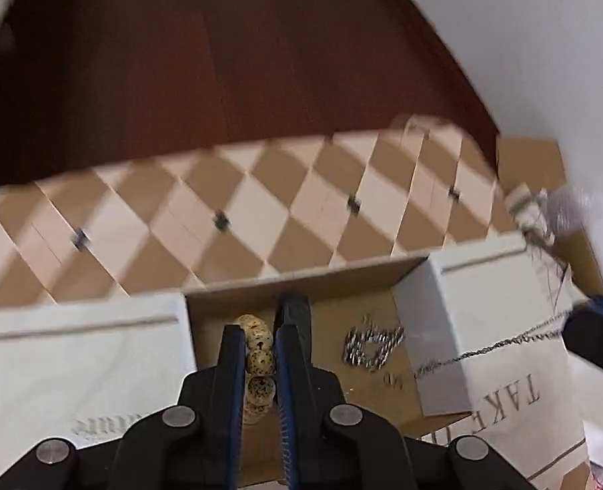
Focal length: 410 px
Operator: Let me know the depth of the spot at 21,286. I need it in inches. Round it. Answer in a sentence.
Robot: From where the picture was taken, the spot at 21,286 is about 11 inches away.
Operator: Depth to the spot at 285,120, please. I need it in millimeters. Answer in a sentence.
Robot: Measured from the camera, the spot at 285,120 is 985 millimeters away.
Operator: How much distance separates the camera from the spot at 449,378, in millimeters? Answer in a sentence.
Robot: The spot at 449,378 is at a depth of 274 millimeters.
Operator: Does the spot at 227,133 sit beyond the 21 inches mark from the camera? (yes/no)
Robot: yes
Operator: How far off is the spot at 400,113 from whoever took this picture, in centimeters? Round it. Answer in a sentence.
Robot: Measured from the camera, the spot at 400,113 is 110 centimeters away.
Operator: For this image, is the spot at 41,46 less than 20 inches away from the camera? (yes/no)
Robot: no
